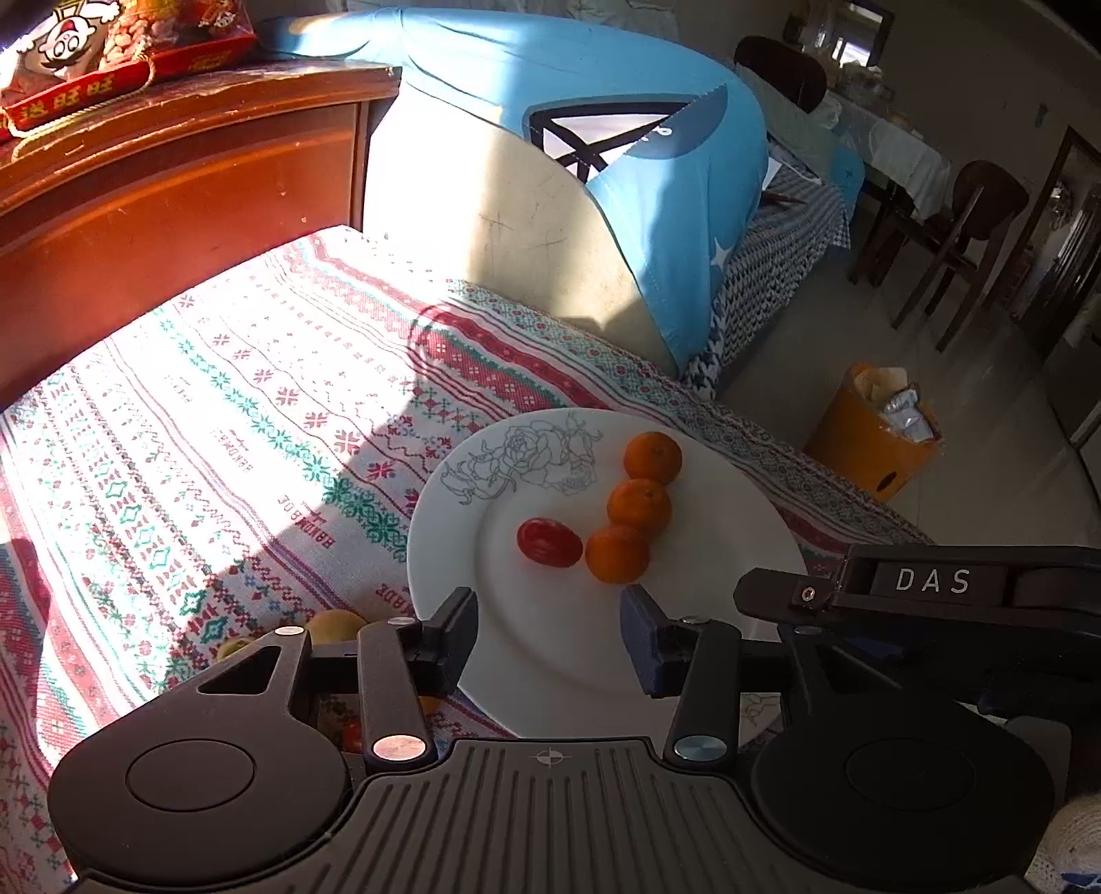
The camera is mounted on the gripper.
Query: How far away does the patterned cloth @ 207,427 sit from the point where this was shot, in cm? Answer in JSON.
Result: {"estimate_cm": 23.9}
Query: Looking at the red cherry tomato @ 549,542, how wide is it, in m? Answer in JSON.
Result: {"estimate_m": 0.021}
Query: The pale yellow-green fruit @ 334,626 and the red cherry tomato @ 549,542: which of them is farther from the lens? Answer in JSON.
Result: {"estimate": "red cherry tomato"}
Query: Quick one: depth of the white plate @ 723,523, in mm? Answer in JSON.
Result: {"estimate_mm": 274}
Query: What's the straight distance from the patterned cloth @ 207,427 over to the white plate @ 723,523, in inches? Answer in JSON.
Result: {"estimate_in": 11.6}
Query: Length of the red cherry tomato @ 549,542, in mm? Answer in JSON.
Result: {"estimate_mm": 32}
